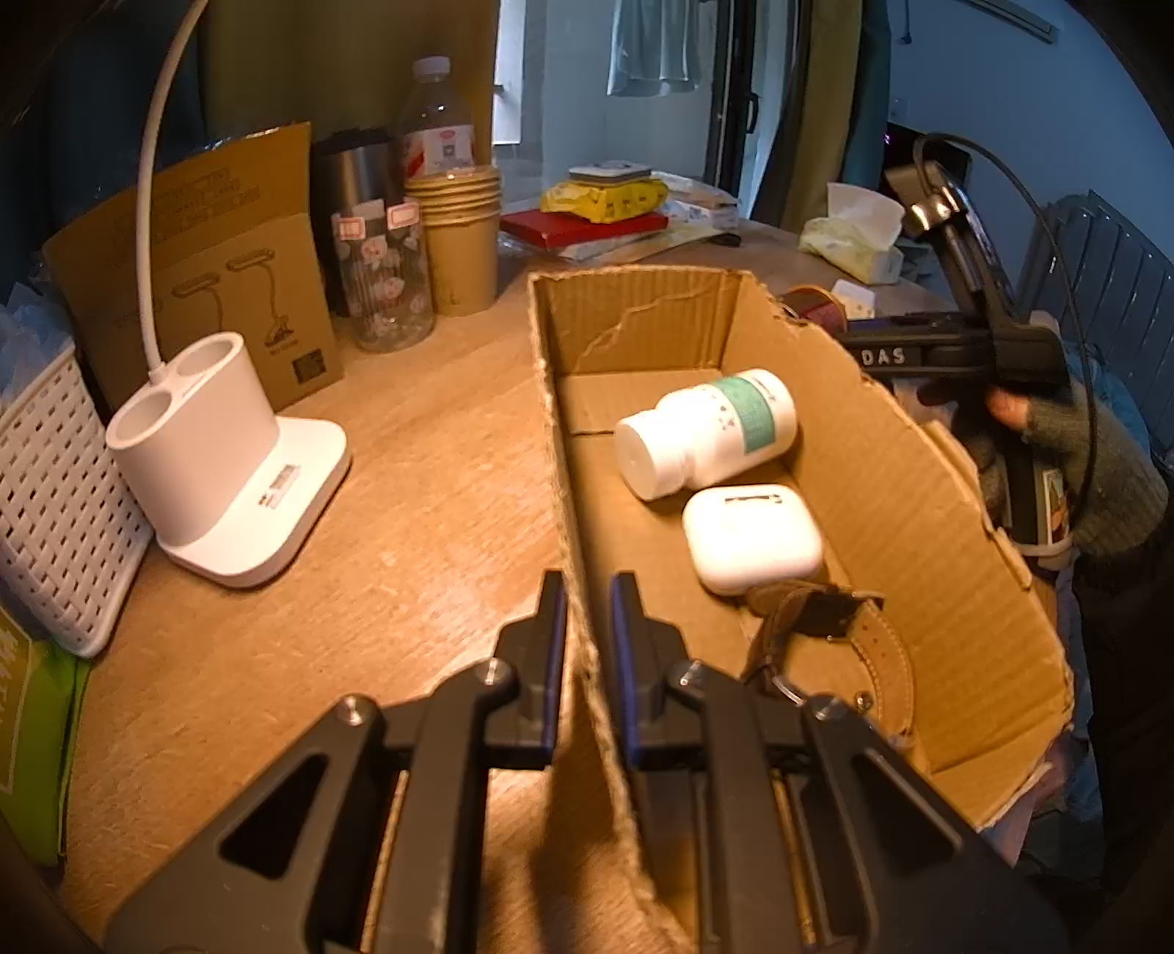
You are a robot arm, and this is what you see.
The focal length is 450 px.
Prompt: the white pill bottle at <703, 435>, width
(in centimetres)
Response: Somewhere near 4.0 cm.

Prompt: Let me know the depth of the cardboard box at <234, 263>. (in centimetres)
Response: That's 17.2 cm.

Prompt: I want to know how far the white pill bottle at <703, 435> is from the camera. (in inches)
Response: Approximately 6.7 in.

